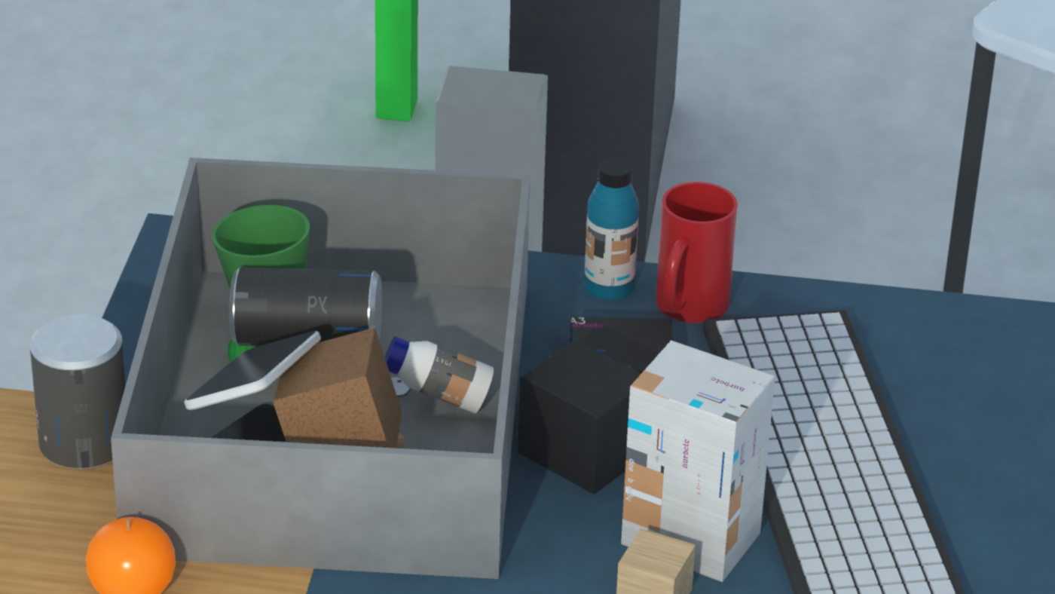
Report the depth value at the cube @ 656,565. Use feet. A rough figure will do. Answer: roughly 7 feet
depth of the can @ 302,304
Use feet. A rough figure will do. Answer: roughly 8 feet
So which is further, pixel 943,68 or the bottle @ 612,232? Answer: pixel 943,68
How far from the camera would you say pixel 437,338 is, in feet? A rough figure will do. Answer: roughly 8 feet
